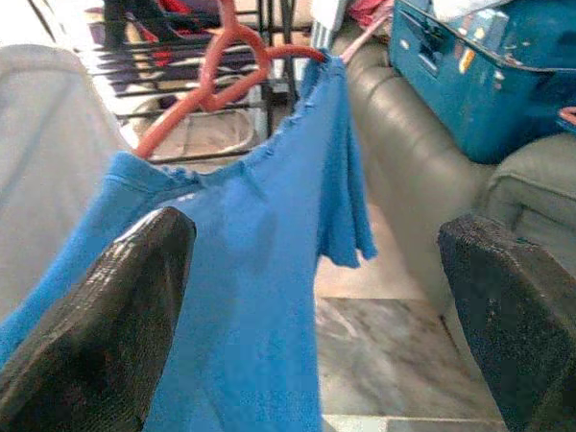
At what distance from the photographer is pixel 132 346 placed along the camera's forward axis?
0.07m

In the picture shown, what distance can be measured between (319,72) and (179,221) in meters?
0.26

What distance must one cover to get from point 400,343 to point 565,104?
598 millimetres

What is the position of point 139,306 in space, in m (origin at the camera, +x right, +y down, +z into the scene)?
(-0.026, 0.016, 0.069)

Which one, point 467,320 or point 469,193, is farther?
point 469,193

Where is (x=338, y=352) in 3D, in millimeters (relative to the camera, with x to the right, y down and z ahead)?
(118, 322, 913)

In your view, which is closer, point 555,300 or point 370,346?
point 555,300

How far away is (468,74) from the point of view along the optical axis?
70.7 centimetres

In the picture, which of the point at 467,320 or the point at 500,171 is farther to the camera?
the point at 500,171

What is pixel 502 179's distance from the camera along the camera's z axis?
2.012 feet

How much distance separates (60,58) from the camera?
0.960ft

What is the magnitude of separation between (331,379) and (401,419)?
6.36 inches

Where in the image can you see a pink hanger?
[219, 72]

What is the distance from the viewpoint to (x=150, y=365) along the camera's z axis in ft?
0.24

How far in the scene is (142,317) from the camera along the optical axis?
0.07 metres

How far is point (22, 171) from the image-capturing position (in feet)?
0.91

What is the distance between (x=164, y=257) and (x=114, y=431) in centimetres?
3.2

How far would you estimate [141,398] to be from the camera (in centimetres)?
7.1
